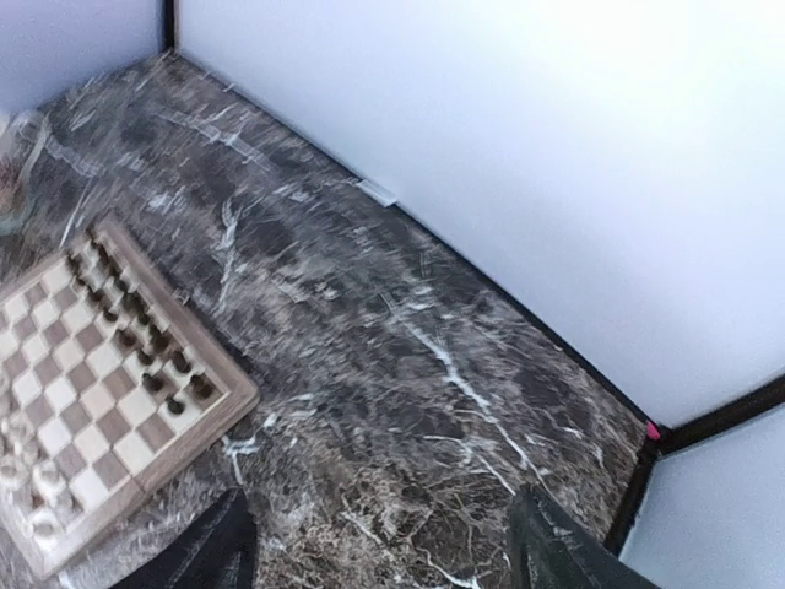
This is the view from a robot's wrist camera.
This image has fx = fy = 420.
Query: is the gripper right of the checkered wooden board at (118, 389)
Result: yes
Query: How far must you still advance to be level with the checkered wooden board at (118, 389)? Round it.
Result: 8 in
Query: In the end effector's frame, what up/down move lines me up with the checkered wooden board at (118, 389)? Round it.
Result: down: 5 in
